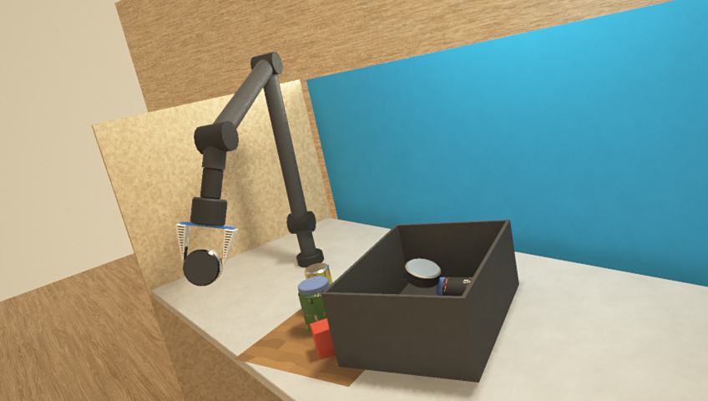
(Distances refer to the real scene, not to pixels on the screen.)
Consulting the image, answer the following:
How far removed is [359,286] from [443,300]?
0.958 ft

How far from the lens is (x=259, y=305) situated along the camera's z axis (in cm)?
148.1

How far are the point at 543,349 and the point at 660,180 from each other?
483 mm

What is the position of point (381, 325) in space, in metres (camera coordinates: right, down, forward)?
(0.053, 0.242, 0.999)

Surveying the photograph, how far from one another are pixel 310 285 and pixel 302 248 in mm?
475

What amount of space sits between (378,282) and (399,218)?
0.701 m

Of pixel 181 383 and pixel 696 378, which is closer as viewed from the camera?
pixel 696 378

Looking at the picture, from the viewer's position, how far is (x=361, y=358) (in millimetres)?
1048

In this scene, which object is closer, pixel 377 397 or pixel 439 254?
pixel 377 397

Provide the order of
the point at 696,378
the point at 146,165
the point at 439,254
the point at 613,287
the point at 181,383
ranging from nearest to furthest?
the point at 696,378 < the point at 613,287 < the point at 439,254 < the point at 146,165 < the point at 181,383

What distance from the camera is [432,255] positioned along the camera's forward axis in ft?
4.425

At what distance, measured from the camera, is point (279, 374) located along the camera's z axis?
110.5 centimetres

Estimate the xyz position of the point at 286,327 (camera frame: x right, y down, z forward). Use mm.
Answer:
(-171, 324, 1308)

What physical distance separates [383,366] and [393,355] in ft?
0.128

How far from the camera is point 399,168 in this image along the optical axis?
72.40 inches

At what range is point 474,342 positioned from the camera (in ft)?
3.048

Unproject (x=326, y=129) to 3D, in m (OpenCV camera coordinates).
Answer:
(-0.112, -0.295, 2.125)

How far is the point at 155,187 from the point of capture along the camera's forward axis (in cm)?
178.4

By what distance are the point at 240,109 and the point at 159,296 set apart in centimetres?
79.2

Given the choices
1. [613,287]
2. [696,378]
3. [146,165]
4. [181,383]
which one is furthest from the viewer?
[181,383]

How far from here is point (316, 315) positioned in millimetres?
1217

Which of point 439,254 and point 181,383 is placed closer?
point 439,254

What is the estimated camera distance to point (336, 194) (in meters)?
2.222
